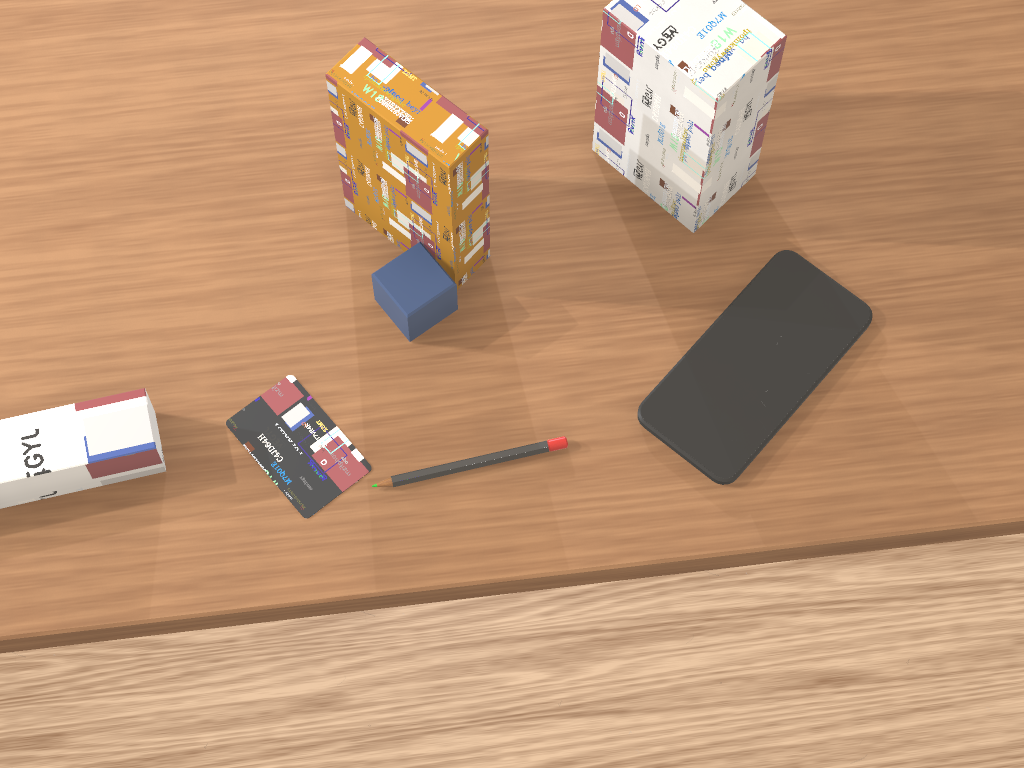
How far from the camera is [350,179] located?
1286 mm

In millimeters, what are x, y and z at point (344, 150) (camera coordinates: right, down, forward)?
(-106, -148, 1254)

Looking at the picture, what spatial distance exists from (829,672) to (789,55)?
0.826 metres

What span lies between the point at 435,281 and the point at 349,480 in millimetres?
138

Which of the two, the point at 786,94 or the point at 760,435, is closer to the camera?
the point at 760,435

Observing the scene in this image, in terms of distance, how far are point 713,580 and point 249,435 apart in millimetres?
885

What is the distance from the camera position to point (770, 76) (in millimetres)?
1218

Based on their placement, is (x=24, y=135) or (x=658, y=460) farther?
(x=24, y=135)

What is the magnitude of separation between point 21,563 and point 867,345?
0.556 metres

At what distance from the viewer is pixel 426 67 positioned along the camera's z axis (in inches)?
54.14

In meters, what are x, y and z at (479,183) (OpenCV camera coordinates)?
(-0.020, -0.123, 1.212)

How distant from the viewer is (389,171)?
4.025ft

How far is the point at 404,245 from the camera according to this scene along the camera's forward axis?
130.8 cm

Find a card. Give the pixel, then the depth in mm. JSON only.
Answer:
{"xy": [298, 446], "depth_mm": 1261}

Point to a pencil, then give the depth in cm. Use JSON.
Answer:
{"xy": [474, 462], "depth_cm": 125.0}

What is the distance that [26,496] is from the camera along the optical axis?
123.6 centimetres

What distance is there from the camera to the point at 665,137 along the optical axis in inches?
49.39

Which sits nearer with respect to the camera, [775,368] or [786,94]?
[775,368]

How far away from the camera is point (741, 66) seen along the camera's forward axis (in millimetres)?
1178
